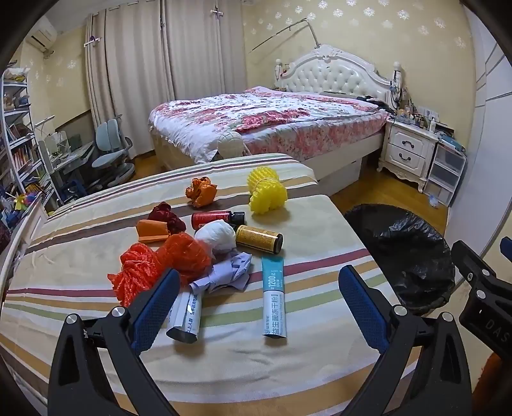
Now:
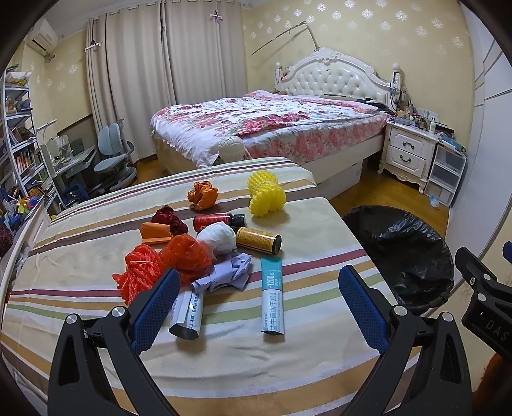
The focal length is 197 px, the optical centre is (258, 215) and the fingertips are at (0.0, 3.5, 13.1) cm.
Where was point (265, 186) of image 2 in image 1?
[265, 182]
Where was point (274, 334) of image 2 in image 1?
[276, 337]
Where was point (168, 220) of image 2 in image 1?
[165, 217]
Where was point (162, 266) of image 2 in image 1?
[159, 265]
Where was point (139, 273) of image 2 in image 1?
[135, 273]
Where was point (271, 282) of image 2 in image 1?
[273, 283]
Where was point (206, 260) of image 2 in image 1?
[204, 260]
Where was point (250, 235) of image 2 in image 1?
[250, 233]
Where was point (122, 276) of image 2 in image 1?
[117, 276]
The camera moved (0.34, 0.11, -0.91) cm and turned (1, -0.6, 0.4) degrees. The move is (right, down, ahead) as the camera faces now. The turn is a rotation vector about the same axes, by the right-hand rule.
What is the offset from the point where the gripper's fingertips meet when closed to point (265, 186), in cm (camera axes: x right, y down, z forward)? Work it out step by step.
In image 1: (265, 182)
Lens distortion: small
With the camera's turn undone = (265, 182) rotated by (-1, 0.6, -0.4) degrees = (267, 185)
Shift in x = 267 - 265 = 2 px, too small to triangulate
Depth by eye: about 26.7 cm
Right of the camera = (x - centre x) * depth / focal length = (265 - 258) * 26.7 / 197 = 0.9 cm
Down from the camera = (y - centre y) * depth / focal length = (186 - 215) * 26.7 / 197 = -3.9 cm
From the fingertips = (right, down, depth) - fingertips = (0.9, -3.9, 26.7) - (0.0, 3.5, 13.1) = (0.9, -7.4, 13.6) cm
Between the fingers? no
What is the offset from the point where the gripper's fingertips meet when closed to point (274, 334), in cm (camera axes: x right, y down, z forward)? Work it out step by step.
In image 1: (276, 337)
Lens distortion: too large to triangulate
Depth by eye: about 14.8 cm
Right of the camera: about 1.4 cm
Down from the camera: about 10.3 cm
From the fingertips = (right, down, depth) - fingertips = (1.4, 10.3, 14.8) - (0.0, 3.5, 13.1) = (1.4, 6.8, 1.7) cm
Between the fingers? no
